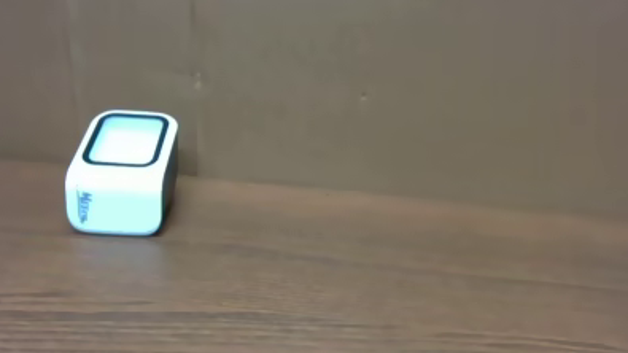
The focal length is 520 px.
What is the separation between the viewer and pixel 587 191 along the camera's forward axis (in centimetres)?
63.1

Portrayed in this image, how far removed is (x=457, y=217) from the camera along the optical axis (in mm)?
600

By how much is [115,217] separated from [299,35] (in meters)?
0.277

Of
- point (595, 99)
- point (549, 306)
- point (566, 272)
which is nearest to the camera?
point (549, 306)

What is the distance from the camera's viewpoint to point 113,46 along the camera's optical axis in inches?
23.70

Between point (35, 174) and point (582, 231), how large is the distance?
0.649m

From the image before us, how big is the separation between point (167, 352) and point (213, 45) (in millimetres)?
361

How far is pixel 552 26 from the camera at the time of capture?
1.846 ft

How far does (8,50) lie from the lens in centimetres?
61.1

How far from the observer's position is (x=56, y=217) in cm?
52.6

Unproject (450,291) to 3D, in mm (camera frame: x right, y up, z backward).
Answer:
(122, -103, -452)

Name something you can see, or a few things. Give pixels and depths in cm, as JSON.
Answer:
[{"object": "sharp scanner", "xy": [121, 174], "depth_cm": 48.5}, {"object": "brown cardboard wall", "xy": [452, 53], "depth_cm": 58.1}]

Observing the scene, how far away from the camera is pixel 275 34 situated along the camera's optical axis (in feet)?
1.919

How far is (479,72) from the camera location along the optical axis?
23.07 inches

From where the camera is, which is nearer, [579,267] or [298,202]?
[579,267]

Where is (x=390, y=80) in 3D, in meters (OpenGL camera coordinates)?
(0.087, 0.109, -0.595)

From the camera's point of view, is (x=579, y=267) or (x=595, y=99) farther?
(x=595, y=99)

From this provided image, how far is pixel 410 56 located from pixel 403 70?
1.8 cm
